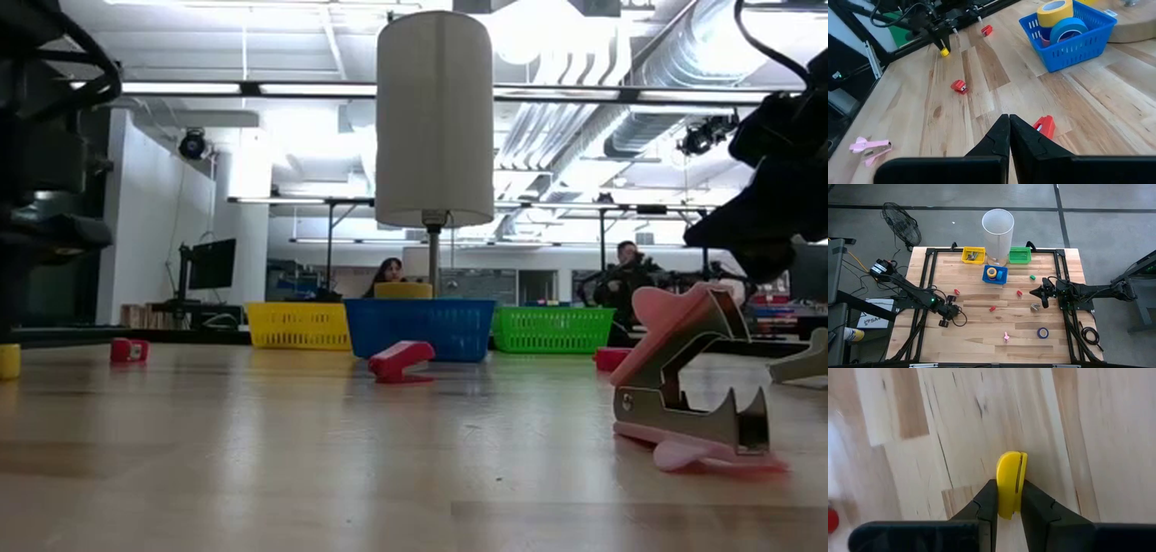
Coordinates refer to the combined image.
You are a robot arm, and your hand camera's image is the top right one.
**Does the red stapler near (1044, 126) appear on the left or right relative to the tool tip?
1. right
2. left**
1.

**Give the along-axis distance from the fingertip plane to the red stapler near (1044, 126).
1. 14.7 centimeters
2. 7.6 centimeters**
2.

